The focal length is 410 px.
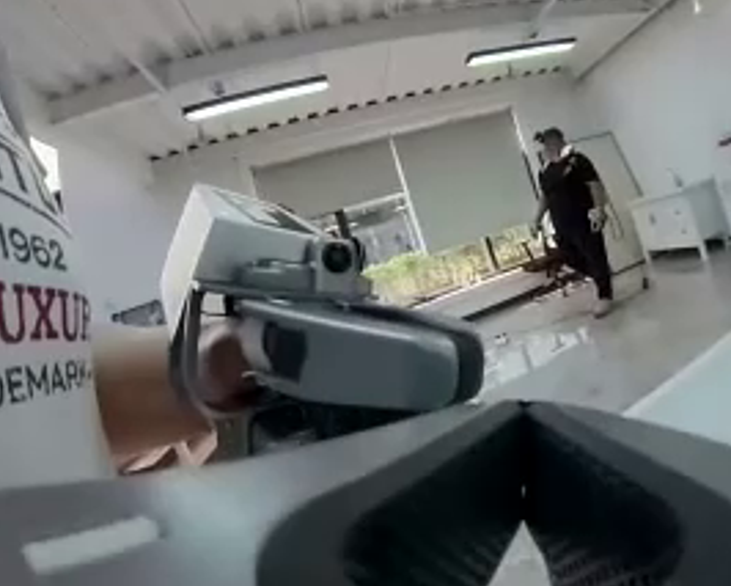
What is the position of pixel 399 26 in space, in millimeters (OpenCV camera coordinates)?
(141, -2046, 2836)

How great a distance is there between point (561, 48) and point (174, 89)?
3.31 m

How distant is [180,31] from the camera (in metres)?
2.51

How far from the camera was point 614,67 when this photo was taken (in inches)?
140.30

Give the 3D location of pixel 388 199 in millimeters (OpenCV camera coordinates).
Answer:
(235, -1047, 4683)

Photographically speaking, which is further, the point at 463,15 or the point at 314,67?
the point at 314,67

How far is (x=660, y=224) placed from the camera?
349.2cm

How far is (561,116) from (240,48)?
348.8 cm

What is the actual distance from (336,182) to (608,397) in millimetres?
3661

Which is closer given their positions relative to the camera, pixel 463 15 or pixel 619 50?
pixel 463 15

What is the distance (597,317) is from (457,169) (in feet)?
7.80

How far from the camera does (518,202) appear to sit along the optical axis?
4582 mm

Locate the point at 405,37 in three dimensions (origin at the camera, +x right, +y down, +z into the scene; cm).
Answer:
(19.4, -196.4, 286.0)

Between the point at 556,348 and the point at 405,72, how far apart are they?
10.055 feet

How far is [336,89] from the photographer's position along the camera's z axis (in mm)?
3950

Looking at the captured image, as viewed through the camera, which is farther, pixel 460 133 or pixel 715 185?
pixel 460 133

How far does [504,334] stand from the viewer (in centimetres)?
382.6

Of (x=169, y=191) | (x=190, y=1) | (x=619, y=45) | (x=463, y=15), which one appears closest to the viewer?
(x=190, y=1)

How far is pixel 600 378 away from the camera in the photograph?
218.1 cm

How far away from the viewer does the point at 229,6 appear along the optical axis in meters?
2.37

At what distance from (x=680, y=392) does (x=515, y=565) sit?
854mm

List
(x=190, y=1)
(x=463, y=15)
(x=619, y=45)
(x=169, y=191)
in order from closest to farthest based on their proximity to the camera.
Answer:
(x=190, y=1) < (x=463, y=15) < (x=619, y=45) < (x=169, y=191)

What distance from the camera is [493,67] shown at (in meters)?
3.94
